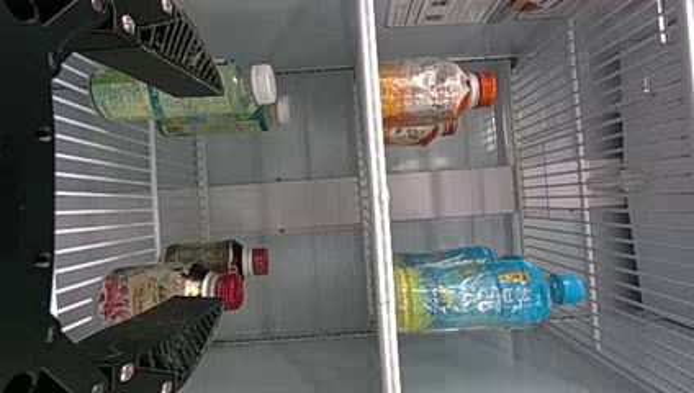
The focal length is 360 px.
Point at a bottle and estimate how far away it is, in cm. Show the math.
Pixel: (429, 90)
Edge pixels: (437, 60), (440, 122)
Size in pixels = √((440 − 437)² + (122 − 60)²) = 62 px
Real size ≈ 6.2 cm
Depth = focal length × real size ÷ size in pixels = 360 × 6.2 ÷ 62 = 36.0 cm
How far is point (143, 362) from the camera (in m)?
0.116
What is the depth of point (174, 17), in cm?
13.8
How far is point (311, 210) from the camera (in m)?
0.635
